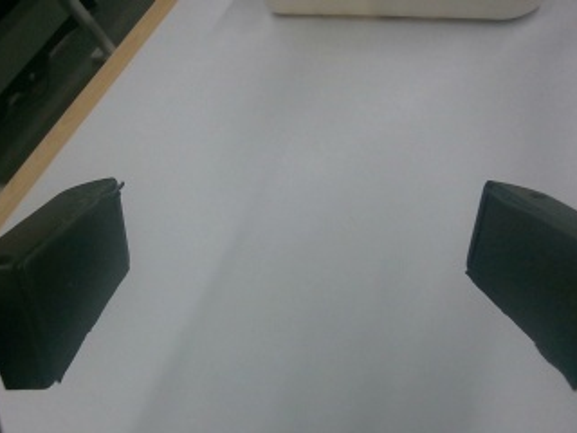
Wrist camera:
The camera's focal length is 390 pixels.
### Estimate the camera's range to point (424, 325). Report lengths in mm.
about 188mm

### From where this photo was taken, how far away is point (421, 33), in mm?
about 289mm

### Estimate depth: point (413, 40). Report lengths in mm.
about 288mm

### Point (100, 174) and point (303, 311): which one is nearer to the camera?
point (303, 311)

